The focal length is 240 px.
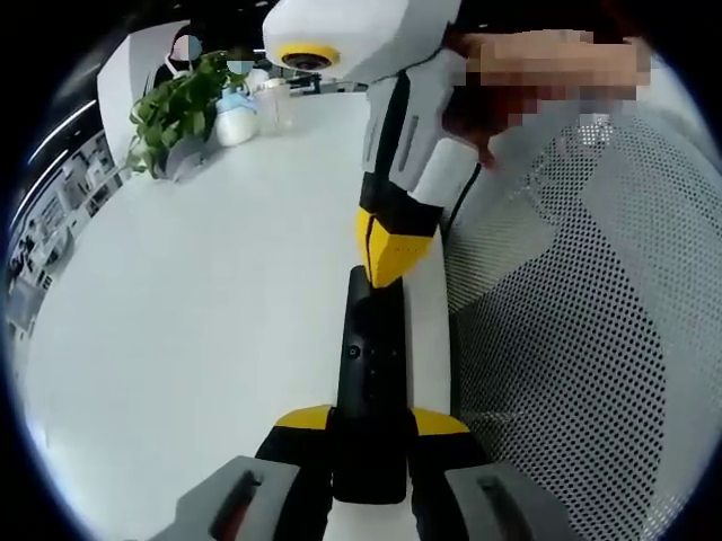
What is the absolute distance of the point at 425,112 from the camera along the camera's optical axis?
0.246 feet

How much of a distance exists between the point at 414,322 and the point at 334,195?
181 millimetres

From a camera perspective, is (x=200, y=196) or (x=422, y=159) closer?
(x=422, y=159)

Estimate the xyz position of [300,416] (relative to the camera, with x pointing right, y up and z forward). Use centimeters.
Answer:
(-3.2, -5.6, 9.1)

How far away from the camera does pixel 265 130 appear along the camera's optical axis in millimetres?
421

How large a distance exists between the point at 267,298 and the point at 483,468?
0.17 meters

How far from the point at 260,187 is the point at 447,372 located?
0.31 metres

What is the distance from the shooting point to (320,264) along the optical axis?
19.4cm

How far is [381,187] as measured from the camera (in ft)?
0.40

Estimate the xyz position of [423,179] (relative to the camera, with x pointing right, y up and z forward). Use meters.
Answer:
(0.021, 0.045, 0.090)

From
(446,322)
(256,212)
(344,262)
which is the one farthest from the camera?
(256,212)

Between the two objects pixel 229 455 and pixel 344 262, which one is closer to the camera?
pixel 229 455

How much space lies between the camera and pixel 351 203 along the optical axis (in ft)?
0.81

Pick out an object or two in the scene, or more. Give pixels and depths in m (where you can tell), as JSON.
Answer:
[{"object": "smooth white table", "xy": [203, 304], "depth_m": 0.167}, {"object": "leafy potted plant", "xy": [174, 112]}]

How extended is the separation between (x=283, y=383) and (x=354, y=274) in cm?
9.3

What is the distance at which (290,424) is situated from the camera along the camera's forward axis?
0.09 meters

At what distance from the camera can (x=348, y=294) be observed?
0.17 meters

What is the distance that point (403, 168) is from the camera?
9.7 centimetres
